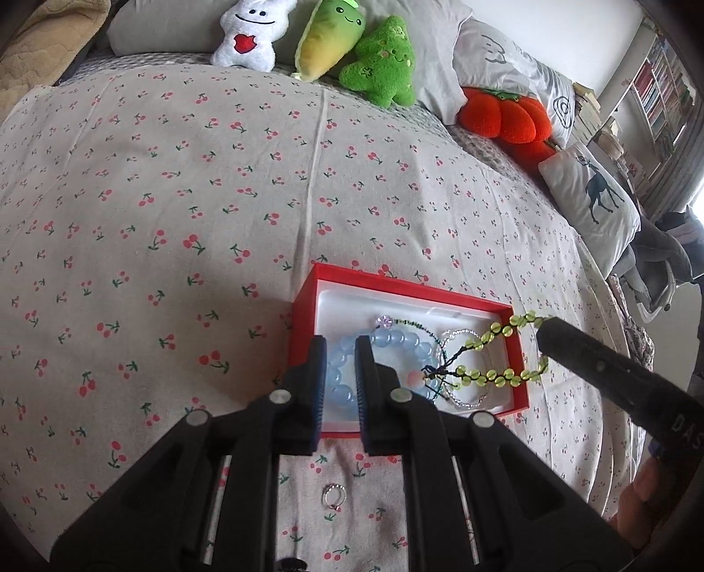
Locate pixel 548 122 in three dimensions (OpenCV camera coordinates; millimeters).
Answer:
(621, -462, 528)

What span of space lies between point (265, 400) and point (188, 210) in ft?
0.57

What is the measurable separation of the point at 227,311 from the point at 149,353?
0.06 metres

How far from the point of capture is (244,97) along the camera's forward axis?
24.7 centimetres

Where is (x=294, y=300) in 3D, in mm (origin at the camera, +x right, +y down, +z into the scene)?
(-33, 17, 193)

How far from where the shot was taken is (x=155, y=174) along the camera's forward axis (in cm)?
19.3

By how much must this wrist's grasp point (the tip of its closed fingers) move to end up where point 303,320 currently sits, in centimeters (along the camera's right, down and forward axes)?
(-2.1, -1.0, 2.3)

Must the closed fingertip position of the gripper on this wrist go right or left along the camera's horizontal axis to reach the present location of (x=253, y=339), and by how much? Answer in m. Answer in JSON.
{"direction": "left", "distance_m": 0.056}

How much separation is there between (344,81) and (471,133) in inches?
16.77

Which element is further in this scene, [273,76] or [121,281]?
[273,76]

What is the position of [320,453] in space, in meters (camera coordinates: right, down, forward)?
(-0.012, 0.112, 0.146)

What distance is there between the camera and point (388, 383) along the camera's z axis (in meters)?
0.09

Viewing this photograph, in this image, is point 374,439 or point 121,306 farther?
point 121,306

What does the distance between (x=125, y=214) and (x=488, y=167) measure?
54.6 centimetres

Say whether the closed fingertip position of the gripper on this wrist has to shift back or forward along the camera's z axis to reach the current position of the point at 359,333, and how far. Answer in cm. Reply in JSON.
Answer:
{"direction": "forward", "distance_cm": 2.9}

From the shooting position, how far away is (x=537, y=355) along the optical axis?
264 mm

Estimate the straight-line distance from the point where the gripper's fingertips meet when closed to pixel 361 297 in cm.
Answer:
4.5

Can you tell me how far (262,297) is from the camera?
181 mm

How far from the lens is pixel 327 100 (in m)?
0.30

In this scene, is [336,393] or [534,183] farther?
[534,183]

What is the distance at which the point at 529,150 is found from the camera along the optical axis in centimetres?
59.6

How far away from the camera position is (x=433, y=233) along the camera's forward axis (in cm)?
28.5

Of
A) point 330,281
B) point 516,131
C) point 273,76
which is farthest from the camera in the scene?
point 516,131

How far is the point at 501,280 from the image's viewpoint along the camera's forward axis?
313mm

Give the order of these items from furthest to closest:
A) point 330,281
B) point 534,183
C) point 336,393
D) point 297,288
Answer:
point 534,183 → point 297,288 → point 330,281 → point 336,393

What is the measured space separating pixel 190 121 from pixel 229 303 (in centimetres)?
20.4

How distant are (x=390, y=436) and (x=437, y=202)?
297 millimetres
